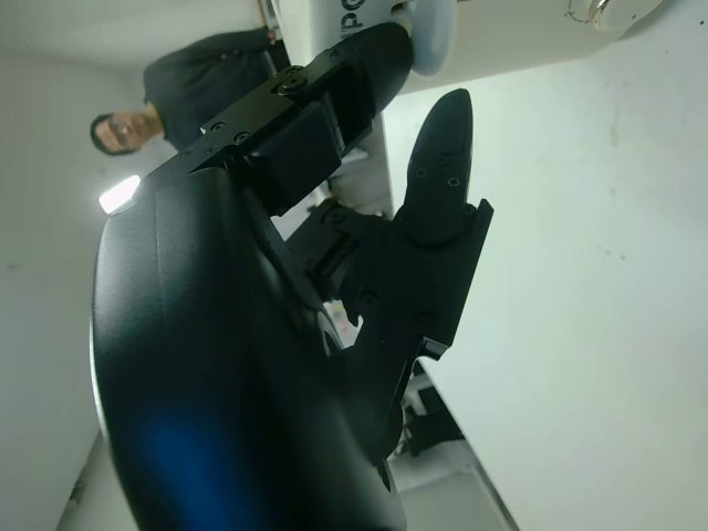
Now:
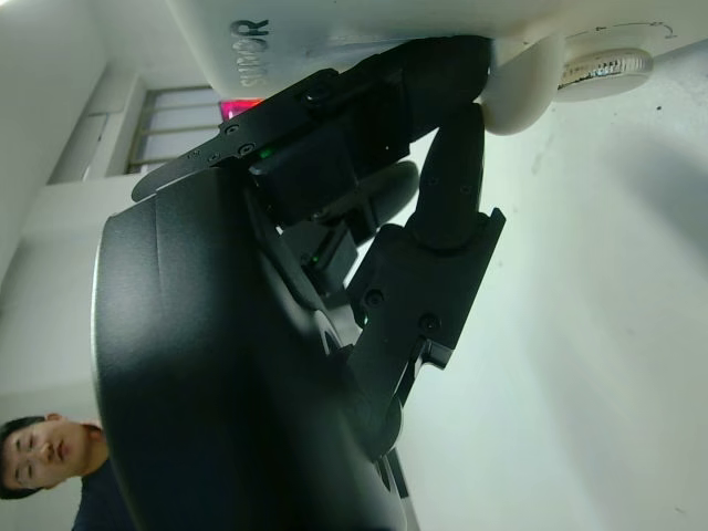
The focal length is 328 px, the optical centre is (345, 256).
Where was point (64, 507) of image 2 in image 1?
out of view
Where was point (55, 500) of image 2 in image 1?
out of view
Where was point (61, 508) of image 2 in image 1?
out of view
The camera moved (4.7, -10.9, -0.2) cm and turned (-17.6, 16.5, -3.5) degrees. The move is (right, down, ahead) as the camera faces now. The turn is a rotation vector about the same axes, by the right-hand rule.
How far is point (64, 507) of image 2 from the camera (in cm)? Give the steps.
In image 1: out of view, so can't triangulate
Estimated depth ≈ 146.9 cm
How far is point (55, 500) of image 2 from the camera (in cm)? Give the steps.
In image 1: out of view, so can't triangulate
Estimated depth ≈ 147.6 cm
